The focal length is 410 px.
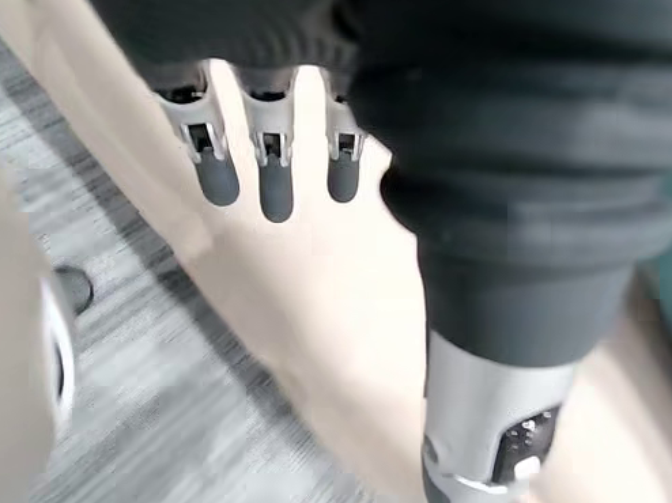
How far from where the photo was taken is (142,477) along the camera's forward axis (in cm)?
51.0

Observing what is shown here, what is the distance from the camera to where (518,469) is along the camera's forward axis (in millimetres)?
72

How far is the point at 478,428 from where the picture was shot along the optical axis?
6.9 centimetres

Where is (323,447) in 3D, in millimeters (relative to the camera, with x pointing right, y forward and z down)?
(-21, 618, 307)

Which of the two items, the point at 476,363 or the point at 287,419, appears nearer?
the point at 476,363

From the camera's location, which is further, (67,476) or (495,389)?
(67,476)

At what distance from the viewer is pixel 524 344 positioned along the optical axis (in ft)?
0.194

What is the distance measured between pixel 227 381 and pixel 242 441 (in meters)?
0.088

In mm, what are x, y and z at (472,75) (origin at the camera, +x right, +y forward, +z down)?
(15, 47, -19)

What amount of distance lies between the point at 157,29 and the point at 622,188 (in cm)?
7.5

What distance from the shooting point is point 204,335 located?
0.585m

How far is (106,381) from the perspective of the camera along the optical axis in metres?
0.520

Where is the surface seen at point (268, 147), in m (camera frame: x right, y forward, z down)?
(-0.024, 0.152, -0.037)

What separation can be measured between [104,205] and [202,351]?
0.236 m

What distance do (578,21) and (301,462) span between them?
66.0cm

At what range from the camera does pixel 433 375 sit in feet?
0.241

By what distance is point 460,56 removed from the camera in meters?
0.048

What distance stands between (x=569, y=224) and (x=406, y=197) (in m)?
0.021

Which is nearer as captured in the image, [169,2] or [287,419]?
[169,2]

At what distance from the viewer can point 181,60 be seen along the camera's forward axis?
0.085 m

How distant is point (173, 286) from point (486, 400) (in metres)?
0.579

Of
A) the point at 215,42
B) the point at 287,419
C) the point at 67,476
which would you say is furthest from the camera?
the point at 287,419

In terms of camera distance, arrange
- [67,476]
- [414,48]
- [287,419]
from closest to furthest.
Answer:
[414,48] → [67,476] → [287,419]
